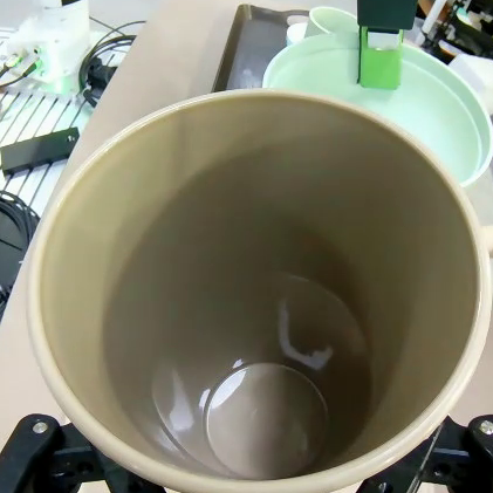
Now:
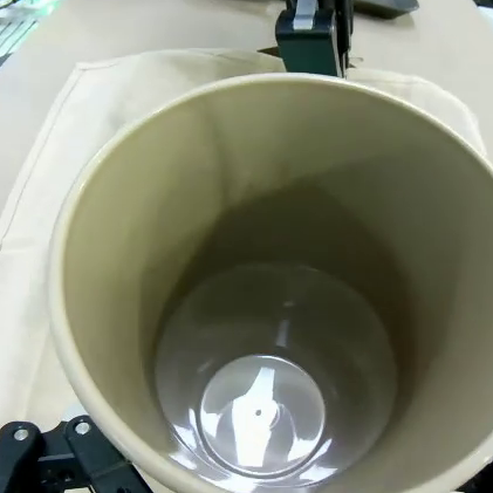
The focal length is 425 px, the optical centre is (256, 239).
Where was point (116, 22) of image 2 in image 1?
hidden
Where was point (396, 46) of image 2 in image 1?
hidden
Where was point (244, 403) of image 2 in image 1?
out of view
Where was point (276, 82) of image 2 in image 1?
moved
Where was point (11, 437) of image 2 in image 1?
on the gripper
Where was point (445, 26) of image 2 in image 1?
hidden
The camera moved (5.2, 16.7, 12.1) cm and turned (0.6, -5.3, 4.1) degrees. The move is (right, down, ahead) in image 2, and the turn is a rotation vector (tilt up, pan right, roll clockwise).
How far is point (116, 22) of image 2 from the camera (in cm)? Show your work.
In image 1: hidden, so can't triangulate
Depth ≈ 40.1 cm
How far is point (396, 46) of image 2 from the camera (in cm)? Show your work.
In image 1: hidden, so can't triangulate
Depth ≈ 42.5 cm
